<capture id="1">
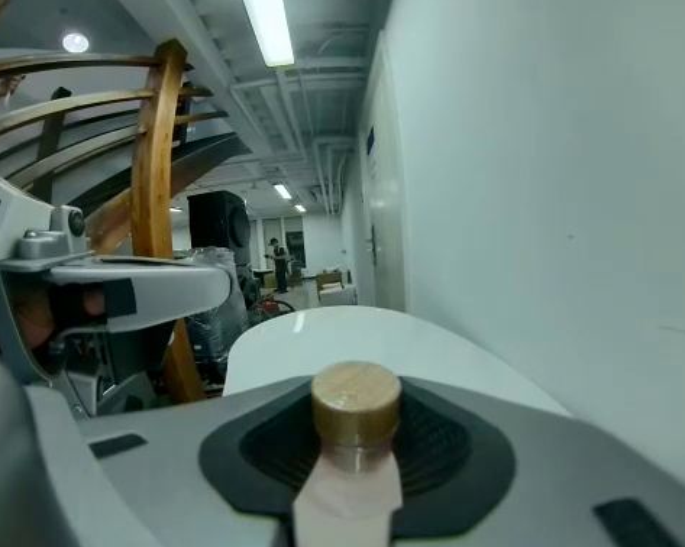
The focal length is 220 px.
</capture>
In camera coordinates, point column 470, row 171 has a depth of 357 mm.
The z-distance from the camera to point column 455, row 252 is 456 mm.
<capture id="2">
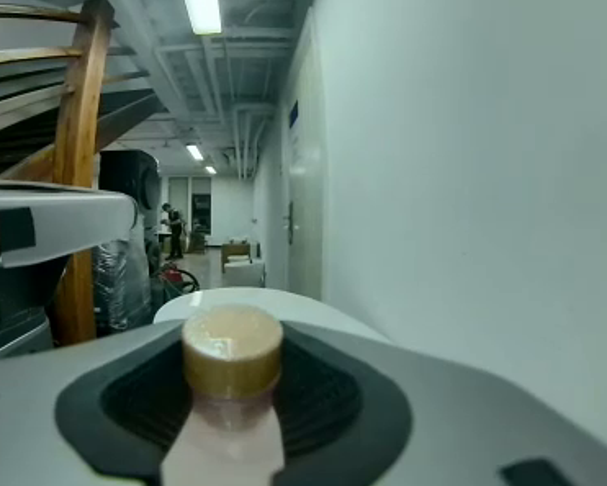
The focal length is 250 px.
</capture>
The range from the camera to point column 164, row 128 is 2254 mm.
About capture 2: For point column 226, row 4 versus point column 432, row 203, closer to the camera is point column 432, row 203.
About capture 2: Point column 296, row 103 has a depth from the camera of 1229 mm.
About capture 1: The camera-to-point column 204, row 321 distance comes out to 1137 mm.
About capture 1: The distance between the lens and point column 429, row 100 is 446 mm.
